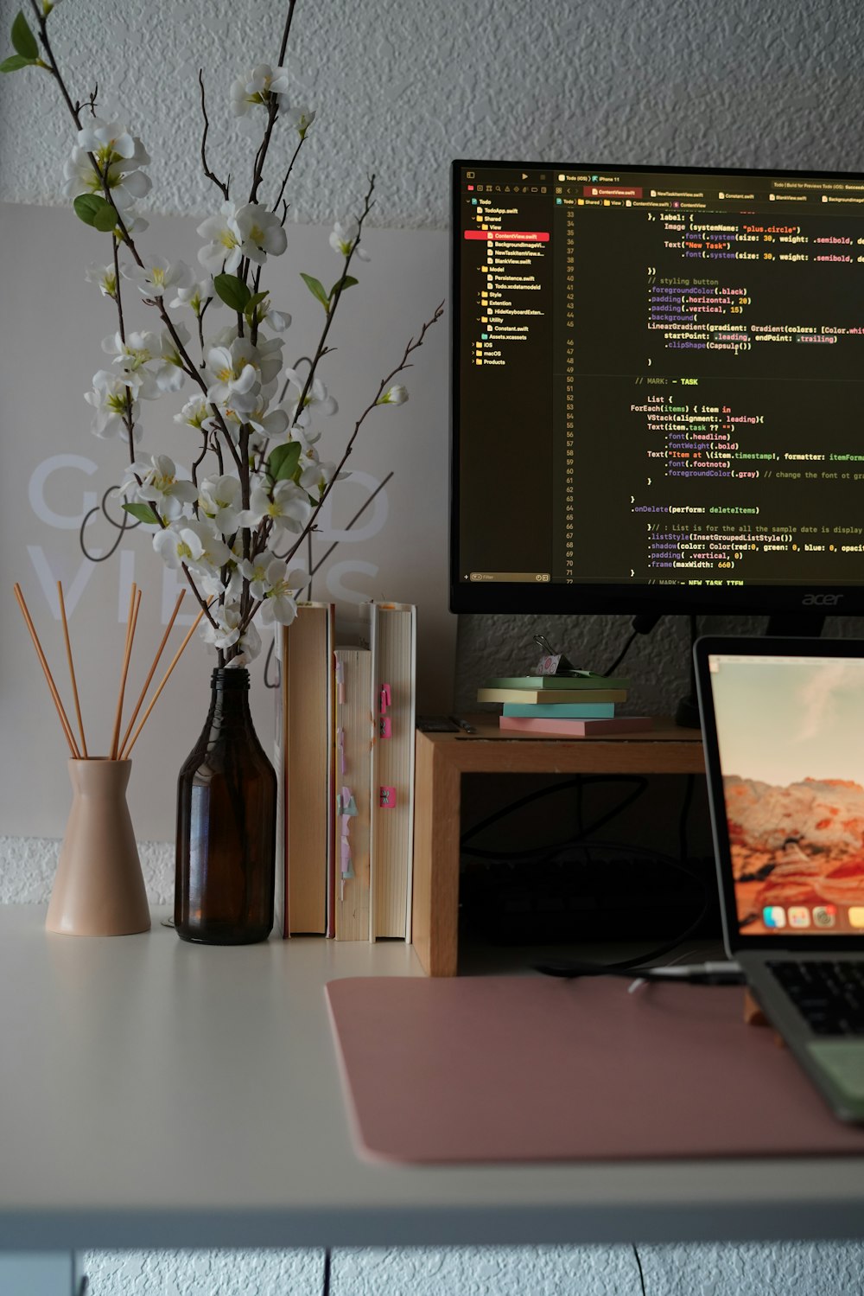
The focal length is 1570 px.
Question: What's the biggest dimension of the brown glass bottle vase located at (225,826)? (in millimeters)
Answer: I'd say 171 mm.

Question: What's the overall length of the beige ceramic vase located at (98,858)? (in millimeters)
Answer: Roughly 112 mm.

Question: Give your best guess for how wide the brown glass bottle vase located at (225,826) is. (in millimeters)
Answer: It's about 60 mm across.

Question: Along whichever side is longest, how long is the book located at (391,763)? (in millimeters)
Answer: Roughly 211 mm at its longest.

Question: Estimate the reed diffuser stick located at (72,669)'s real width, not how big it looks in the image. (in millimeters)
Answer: About 4 mm, judging by the image.

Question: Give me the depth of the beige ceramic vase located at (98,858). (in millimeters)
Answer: It's roughly 992 mm from the lens.

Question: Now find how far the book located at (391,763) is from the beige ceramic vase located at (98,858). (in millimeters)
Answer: About 194 mm, straight-line.

